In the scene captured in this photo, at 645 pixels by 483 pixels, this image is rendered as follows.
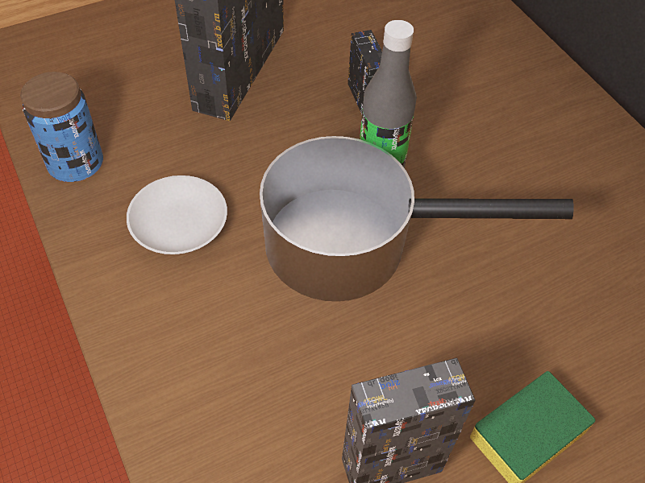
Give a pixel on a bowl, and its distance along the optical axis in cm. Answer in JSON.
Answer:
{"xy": [176, 214], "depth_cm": 91.5}

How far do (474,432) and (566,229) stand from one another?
0.309 m

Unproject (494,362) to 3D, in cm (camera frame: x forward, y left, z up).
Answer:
(81.3, -18.7, -13.2)

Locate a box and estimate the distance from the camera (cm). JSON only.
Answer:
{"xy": [405, 423], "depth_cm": 59.8}

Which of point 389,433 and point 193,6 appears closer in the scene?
point 389,433

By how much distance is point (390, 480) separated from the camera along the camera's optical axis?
71.5 cm

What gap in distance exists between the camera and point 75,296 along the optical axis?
848 mm

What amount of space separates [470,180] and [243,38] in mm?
347

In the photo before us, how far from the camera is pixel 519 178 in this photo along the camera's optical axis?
3.178ft

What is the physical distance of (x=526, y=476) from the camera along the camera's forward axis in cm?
70.8

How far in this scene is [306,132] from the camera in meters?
1.006

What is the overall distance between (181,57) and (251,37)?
5.52 inches

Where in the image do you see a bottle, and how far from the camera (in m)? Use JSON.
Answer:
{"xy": [391, 95], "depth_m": 0.823}

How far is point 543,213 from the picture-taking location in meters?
0.790

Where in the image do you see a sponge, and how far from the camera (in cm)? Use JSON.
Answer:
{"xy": [531, 428], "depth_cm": 73.5}

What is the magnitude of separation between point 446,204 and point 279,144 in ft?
0.913

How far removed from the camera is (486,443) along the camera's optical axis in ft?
2.409

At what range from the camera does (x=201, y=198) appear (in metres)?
0.924

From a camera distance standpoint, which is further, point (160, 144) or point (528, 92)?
point (528, 92)

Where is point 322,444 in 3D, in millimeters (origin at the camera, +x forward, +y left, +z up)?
(754, 0, -205)

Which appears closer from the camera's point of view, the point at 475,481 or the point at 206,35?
the point at 475,481
